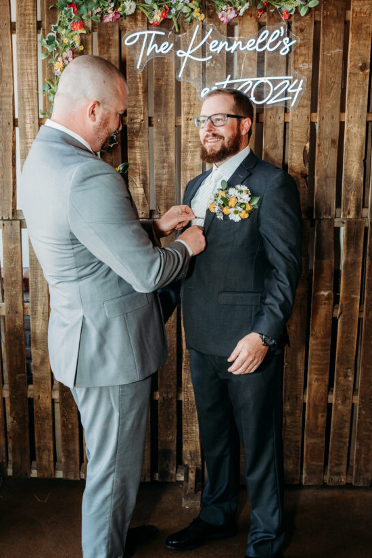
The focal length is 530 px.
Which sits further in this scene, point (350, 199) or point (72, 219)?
point (350, 199)

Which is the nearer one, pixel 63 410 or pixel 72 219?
pixel 72 219

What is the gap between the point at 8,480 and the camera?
3082 mm

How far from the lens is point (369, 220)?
2815 millimetres

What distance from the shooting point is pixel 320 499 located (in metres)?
2.92

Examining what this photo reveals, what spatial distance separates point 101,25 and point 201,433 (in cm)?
211

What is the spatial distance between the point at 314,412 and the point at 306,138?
1.49 meters

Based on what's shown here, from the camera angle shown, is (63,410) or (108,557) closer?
(108,557)

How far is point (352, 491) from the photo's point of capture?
3.00m

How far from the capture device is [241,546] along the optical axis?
98.2 inches

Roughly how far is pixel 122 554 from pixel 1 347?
4.87 ft

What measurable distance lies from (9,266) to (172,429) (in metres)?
1.30

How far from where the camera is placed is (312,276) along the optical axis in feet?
9.46

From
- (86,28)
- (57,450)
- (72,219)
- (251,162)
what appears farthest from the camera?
(57,450)

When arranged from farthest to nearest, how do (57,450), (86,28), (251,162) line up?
(57,450) > (86,28) > (251,162)

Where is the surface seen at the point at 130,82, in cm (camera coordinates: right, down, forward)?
(-29, -102, 275)

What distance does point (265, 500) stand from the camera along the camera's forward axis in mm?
2271

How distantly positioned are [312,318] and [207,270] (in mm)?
907

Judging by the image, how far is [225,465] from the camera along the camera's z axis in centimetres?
253

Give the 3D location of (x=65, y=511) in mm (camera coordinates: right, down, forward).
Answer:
(-643, 1240, 2774)

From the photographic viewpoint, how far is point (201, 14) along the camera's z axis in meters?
2.66

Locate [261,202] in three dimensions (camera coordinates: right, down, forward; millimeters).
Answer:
(302, -307, 2138)

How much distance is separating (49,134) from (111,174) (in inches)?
11.2
